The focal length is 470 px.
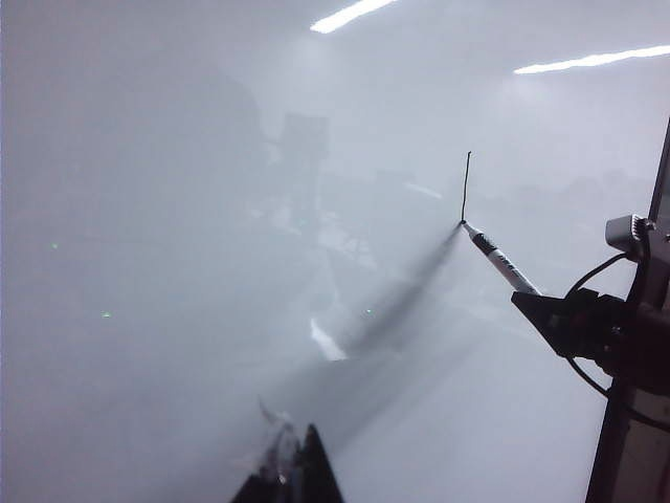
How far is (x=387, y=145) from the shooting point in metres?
0.451

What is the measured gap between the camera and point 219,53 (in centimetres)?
36.1

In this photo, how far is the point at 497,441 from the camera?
1.918ft

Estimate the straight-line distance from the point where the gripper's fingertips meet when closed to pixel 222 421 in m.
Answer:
0.318

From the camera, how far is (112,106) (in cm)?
32.6

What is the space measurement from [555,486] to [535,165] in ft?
1.458

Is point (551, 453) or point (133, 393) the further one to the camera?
point (551, 453)

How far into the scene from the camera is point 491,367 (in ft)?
1.843

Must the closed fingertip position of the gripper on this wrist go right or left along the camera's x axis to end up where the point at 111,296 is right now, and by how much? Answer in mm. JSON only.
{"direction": "left", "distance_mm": 152}

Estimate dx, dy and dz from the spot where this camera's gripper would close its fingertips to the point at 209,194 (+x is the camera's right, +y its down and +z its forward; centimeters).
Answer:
(-9.2, -8.2, 26.6)

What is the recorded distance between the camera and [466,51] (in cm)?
48.6

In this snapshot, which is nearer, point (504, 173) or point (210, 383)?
point (210, 383)

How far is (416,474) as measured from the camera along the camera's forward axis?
512 mm

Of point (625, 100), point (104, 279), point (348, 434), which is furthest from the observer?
point (625, 100)

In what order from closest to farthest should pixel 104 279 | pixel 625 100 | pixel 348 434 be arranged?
pixel 104 279
pixel 348 434
pixel 625 100

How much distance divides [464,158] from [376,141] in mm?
114

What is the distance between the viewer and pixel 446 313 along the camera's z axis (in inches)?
20.12

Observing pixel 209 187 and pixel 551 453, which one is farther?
pixel 551 453

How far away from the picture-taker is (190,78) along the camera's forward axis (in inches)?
13.86

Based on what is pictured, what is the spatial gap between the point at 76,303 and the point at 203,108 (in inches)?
6.49

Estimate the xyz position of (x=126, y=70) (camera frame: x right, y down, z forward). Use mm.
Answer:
(-150, -125, 329)

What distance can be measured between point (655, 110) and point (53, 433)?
2.638ft

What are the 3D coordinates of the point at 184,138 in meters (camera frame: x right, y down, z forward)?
(-0.118, -0.085, 0.354)

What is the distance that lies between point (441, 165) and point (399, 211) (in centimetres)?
7.3

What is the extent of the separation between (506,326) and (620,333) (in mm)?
200

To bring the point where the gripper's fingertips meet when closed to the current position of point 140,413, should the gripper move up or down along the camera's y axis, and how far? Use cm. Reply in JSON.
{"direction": "down", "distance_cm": 8.2}

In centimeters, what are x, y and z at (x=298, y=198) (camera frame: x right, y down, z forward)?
(-3.8, -4.6, 40.0)
